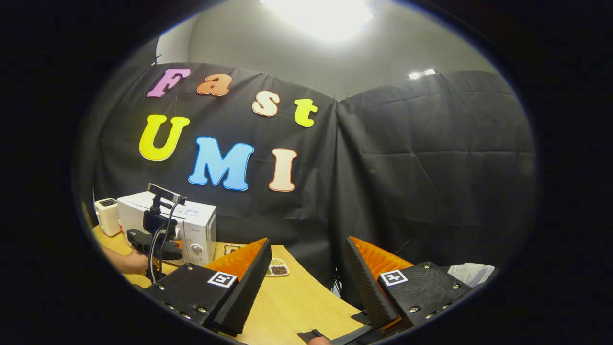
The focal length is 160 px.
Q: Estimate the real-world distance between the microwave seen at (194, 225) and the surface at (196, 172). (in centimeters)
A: 44.8 cm
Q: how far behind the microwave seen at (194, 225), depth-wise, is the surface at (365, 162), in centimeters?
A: 52.9 cm
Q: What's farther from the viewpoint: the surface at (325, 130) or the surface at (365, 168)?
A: the surface at (325, 130)
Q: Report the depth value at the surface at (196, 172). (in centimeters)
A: 68.6 cm
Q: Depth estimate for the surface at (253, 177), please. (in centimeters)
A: 86.4 cm
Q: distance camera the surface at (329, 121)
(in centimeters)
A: 114.8 cm
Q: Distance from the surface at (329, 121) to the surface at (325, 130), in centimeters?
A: 10.8 cm
